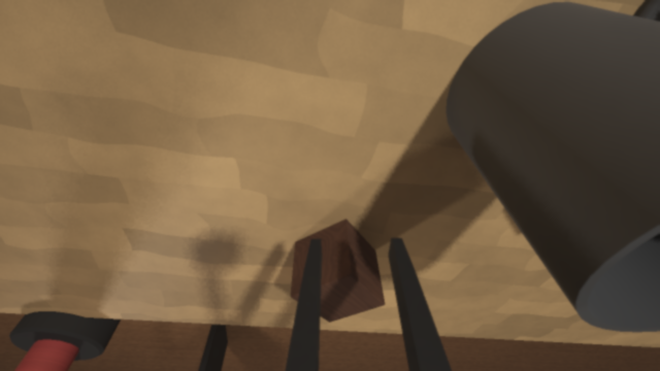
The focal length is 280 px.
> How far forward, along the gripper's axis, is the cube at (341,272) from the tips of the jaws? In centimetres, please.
The cube at (341,272) is 1.7 centimetres ahead.
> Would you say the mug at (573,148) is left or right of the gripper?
That's right.
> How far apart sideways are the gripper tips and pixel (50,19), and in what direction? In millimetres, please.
Roughly 141 millimetres left for pixel (50,19).
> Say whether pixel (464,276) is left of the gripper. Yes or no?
No.
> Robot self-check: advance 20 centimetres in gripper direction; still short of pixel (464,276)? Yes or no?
No.
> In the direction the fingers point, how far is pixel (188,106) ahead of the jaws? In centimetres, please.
6.0 centimetres or so.
